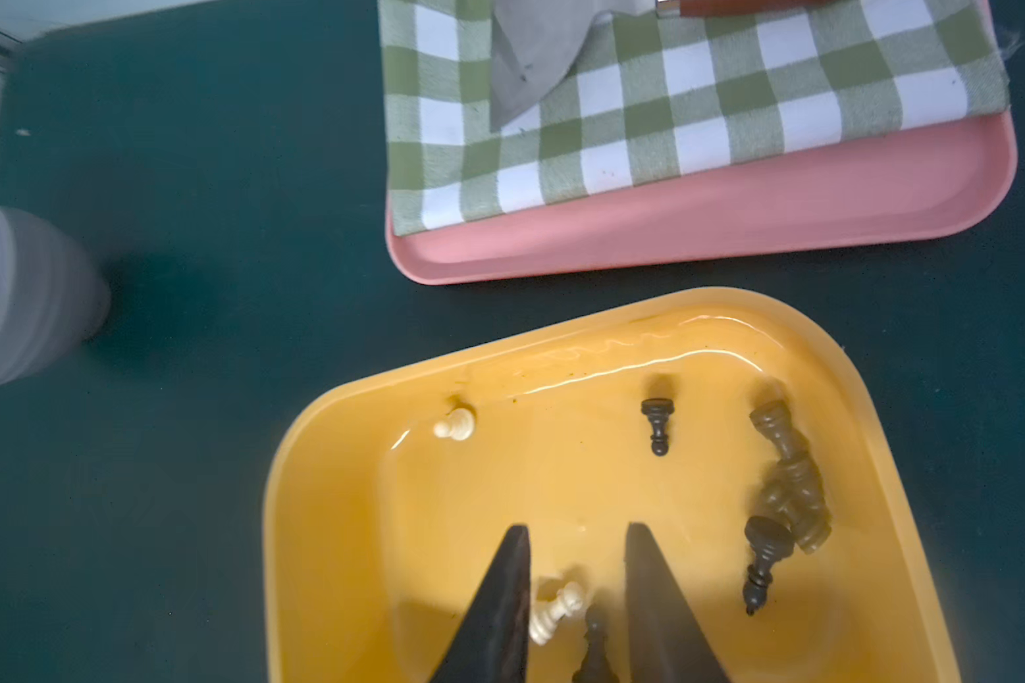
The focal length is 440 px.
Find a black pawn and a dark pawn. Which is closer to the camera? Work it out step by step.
Black pawn: at (767, 535), depth ≈ 18.8 cm
Dark pawn: at (657, 406), depth ≈ 21.2 cm
Depths: 18.8 < 21.2
Closer: black pawn
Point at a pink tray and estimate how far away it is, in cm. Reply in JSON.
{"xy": [912, 185], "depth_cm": 20.0}
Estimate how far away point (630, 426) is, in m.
0.224
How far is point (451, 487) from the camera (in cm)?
24.4
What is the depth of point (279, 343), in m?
0.297
